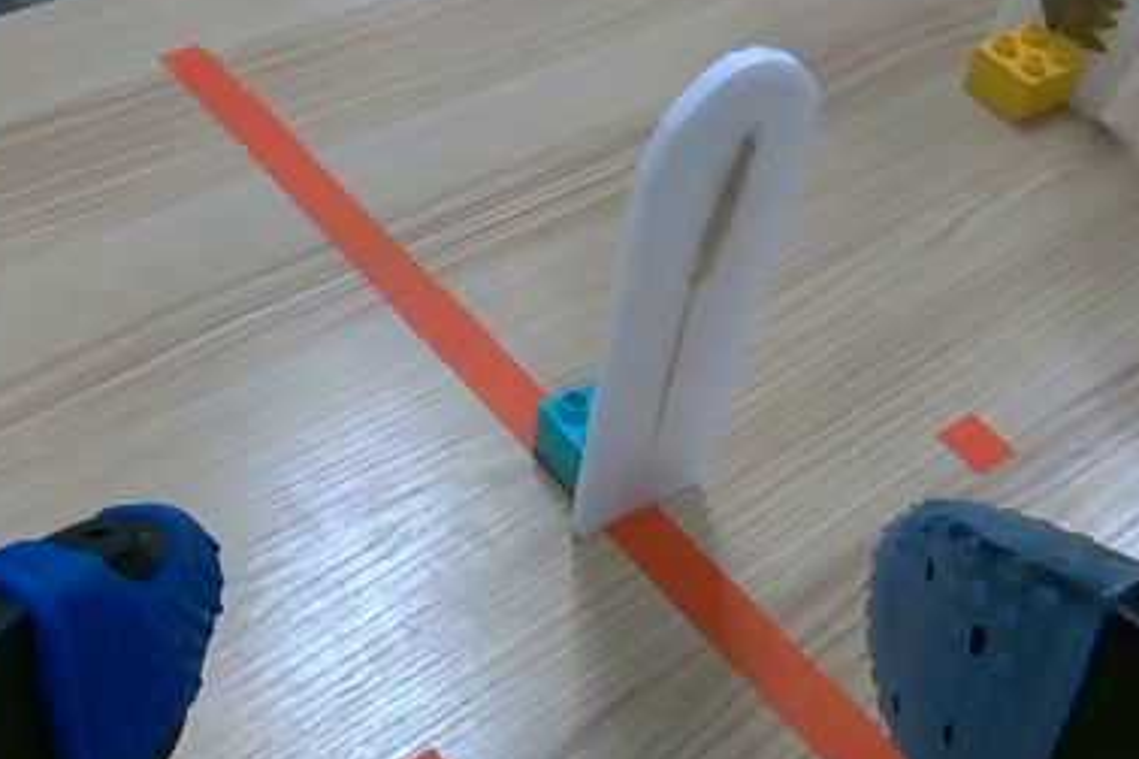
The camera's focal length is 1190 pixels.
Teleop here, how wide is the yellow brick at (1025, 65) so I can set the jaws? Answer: about 4.4 cm
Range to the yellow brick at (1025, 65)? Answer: about 48.6 cm
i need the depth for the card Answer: about 28.6 cm
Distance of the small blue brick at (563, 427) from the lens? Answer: about 35.4 cm
